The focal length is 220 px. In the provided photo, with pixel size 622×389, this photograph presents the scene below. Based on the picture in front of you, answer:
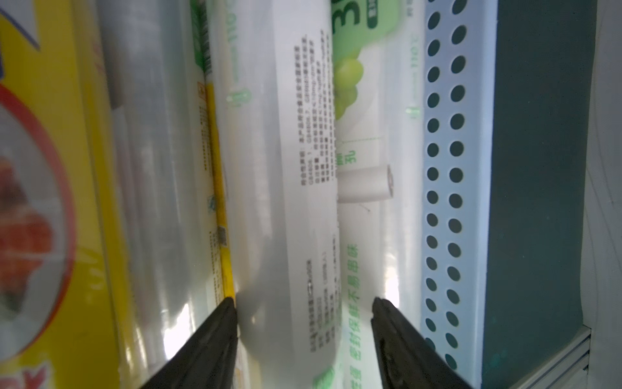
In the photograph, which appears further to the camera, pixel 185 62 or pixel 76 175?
pixel 185 62

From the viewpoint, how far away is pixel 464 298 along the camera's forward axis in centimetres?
12.9

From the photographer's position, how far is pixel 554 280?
1.077 feet

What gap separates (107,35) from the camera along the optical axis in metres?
0.080

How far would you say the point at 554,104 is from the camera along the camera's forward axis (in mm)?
280

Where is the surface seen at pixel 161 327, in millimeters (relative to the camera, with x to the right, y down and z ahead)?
(-65, 58, 97)

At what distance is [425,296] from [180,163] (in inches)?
6.76

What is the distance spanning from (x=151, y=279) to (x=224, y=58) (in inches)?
3.48

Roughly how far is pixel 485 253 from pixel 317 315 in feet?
0.348

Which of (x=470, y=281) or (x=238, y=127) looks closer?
(x=238, y=127)

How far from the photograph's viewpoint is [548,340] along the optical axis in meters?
0.338

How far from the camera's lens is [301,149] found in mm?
73

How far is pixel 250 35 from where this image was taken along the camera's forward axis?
67 millimetres

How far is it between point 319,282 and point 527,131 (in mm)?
337

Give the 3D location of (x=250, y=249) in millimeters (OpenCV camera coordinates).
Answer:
(-20, 20, 77)

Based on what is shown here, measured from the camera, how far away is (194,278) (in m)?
0.104

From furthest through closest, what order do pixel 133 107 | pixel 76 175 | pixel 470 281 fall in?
1. pixel 470 281
2. pixel 133 107
3. pixel 76 175

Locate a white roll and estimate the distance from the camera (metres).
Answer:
(275,168), 0.072 metres
